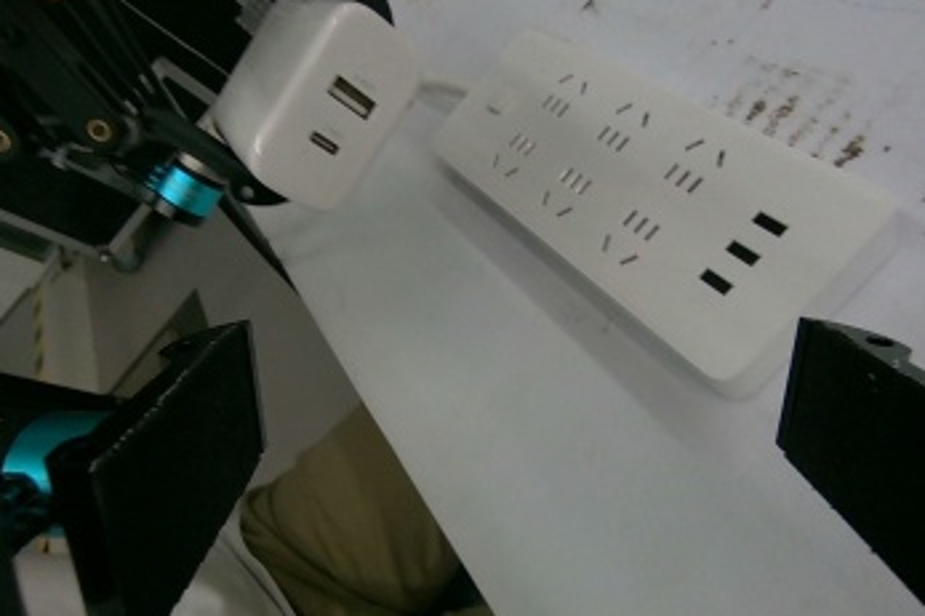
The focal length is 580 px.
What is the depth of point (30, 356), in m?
2.51
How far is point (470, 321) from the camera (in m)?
0.31
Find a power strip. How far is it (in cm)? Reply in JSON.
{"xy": [718, 230], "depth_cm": 22.1}
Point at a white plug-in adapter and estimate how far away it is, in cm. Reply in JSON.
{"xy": [323, 84], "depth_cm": 13.1}
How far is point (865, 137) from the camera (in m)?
0.23
